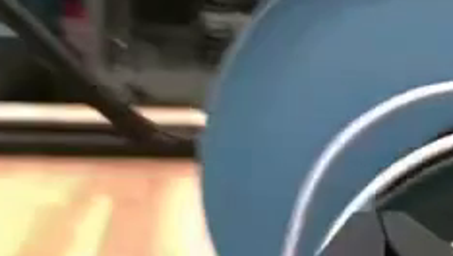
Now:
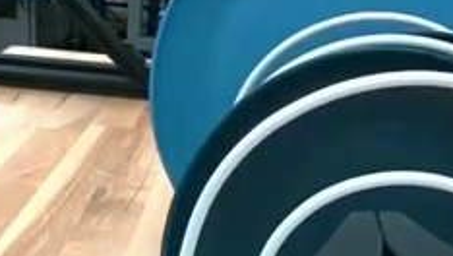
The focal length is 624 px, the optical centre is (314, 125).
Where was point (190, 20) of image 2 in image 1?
[239, 96]
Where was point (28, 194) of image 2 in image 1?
out of view
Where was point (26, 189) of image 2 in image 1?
out of view
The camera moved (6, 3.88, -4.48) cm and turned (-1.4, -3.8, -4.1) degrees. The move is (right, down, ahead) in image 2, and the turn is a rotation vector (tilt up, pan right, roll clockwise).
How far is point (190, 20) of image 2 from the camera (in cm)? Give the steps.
Match in image 1: (239, 96)
Lens distortion: small
Without the rotation = (239, 96) rotated by (1.4, 3.8, 4.1) degrees = (283, 77)
Disparity in x = 283 - 190 = 93 px
Pixels from centre = 283 - 314 = -31 px
Depth = (focal length · move right - pixels from centre · move ahead) / disparity = (624 · 6 - (-31) · (-4.48)) / 93 = (3744 - 138.88) / 93 = 3605.12 / 93 = 38.8 cm
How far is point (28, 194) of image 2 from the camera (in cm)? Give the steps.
Match in image 1: out of view, so can't triangulate
Depth by eye ≈ 48.7 cm
